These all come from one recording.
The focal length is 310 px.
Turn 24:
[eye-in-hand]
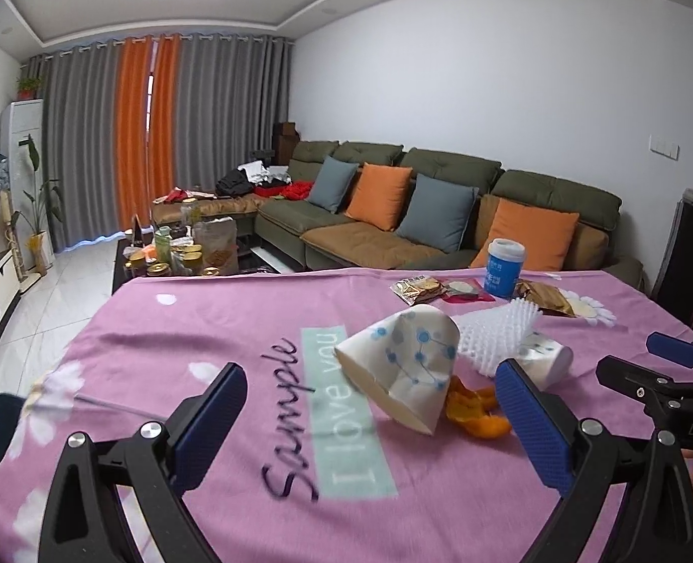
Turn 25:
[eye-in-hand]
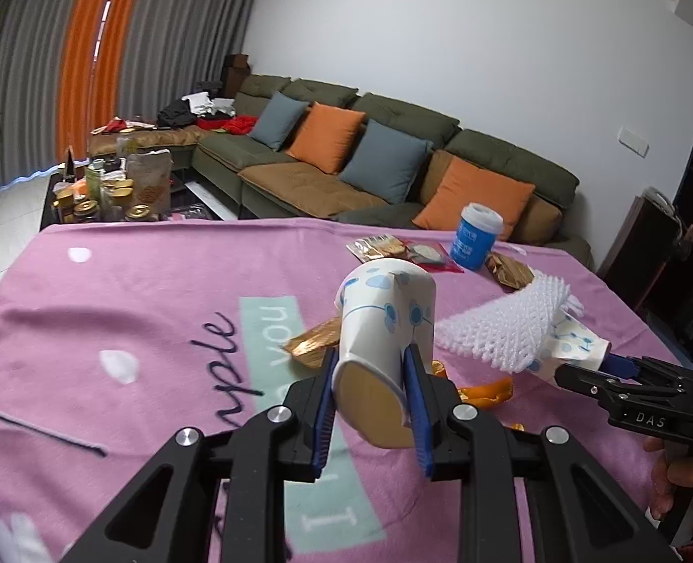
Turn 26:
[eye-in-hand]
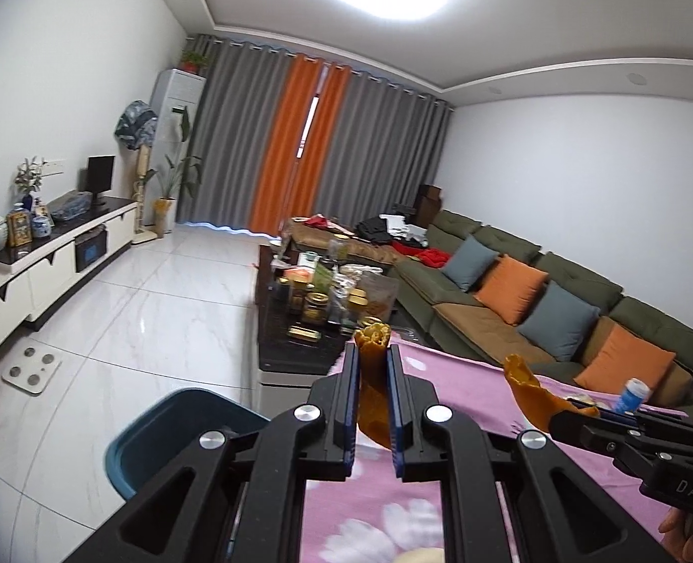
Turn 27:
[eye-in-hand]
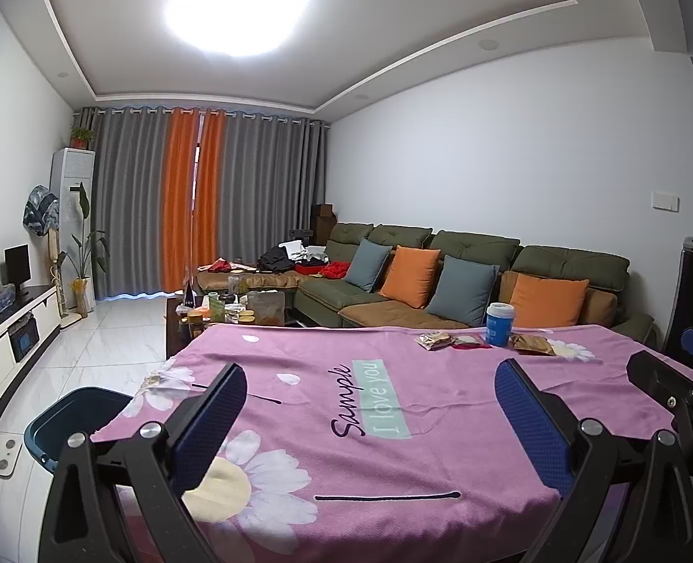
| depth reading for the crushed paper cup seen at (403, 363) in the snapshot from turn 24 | 20.3 cm |
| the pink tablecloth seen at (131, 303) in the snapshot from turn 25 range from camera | 19.4 cm |
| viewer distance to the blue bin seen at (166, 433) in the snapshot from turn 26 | 29.9 cm |
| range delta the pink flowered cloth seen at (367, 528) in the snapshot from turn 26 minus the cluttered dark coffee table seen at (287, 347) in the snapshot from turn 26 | -78.6 cm |
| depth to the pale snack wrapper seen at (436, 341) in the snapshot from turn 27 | 57.0 cm |
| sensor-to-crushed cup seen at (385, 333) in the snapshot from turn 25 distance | 10.8 cm |
